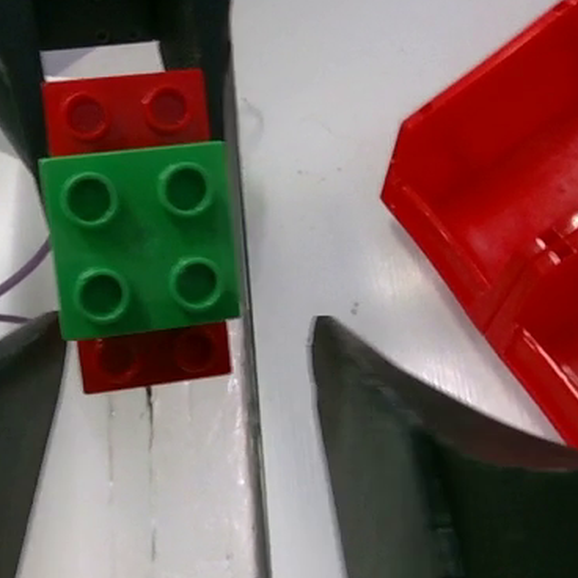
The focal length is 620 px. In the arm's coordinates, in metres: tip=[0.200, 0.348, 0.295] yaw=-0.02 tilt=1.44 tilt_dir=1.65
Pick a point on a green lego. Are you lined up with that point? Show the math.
Green lego: pixel (142, 237)
Going straight down, the gripper lands at: (476, 490)
Offset right in the picture ≈ 0.020 m, ignoring height (the point only appears left of the landing spot because of the viewpoint)
Offset up in the picture ≈ -0.003 m
Picture right, in the arm's axes = (cos(yaw), sin(yaw)) = (cos(-0.02), sin(-0.02)) = (1.000, -0.020)
Picture up, in the arm's axes = (-sin(yaw), cos(yaw)) = (0.020, 1.000)
Move = offset right × picture right + offset up × picture up = 0.020 × (1.000, -0.020) + (-0.003) × (0.020, 1.000) = (0.020, -0.003) m
Goal = tip + move = (0.200, 0.348) + (0.020, -0.003) = (0.220, 0.345) m
Length of the move = √(0.020² + (-0.003)²) = 0.02022 m
Lined up (within 0.02 m)? 0.02022 ≥ 0.02, so no
